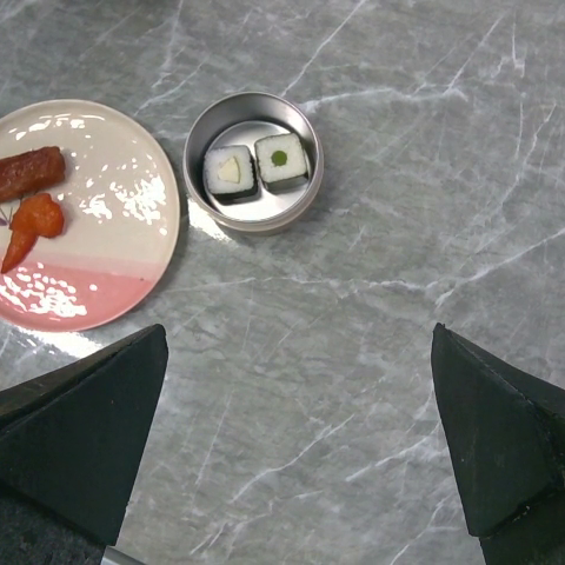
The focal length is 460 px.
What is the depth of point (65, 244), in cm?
41.0
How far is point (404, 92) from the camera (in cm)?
43.8
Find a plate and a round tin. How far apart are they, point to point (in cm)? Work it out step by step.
Plate: at (80, 279), depth ≈ 40.8 cm
Round tin: at (247, 117), depth ≈ 40.9 cm
Difference in the image plane ≈ 20.7 cm
Depth difference = 40.9 - 40.8 = 0.1 cm
Total distance = √(difference in the image plane² + depth difference²) = √(20.7² + 0.1²) = 20.7 cm
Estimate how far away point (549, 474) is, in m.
0.074
